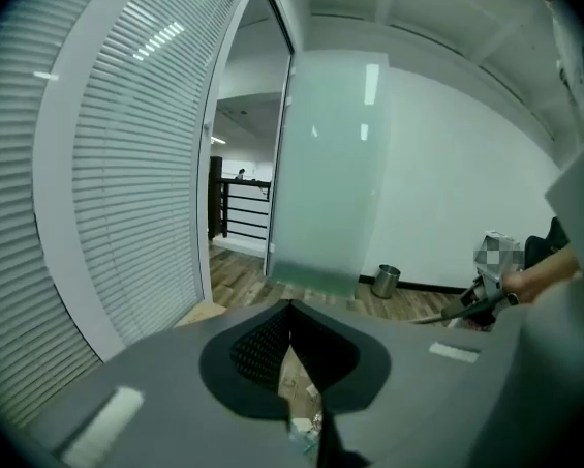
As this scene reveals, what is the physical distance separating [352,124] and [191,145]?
1.198 meters

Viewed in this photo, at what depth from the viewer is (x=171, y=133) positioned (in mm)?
347

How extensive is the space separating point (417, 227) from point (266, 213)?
179.0 centimetres

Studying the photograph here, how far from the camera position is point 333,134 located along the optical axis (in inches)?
43.91

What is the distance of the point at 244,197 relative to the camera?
6.649 feet

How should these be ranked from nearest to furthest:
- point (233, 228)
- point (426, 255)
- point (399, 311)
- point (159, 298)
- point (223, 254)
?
1. point (159, 298)
2. point (399, 311)
3. point (426, 255)
4. point (223, 254)
5. point (233, 228)

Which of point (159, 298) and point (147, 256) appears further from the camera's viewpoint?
point (159, 298)

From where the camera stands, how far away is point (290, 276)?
60.23 inches

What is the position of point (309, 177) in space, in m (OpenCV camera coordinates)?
(0.150, -0.476, 1.258)

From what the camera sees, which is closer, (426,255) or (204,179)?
(204,179)

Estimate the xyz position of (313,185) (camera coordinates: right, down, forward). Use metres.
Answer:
(0.185, -0.405, 1.265)

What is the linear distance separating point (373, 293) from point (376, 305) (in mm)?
199

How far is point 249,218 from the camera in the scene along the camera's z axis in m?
2.102

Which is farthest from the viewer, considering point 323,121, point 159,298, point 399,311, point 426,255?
point 426,255

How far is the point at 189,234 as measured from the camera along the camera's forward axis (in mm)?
537

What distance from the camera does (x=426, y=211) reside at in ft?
4.372

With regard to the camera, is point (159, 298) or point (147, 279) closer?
point (147, 279)

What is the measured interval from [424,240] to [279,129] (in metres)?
1.867

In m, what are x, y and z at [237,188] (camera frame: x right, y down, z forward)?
(-0.768, -0.626, 2.046)

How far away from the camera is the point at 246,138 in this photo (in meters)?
2.636

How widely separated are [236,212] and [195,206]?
169.3cm

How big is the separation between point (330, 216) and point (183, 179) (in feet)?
3.564

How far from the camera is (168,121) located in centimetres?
32.4
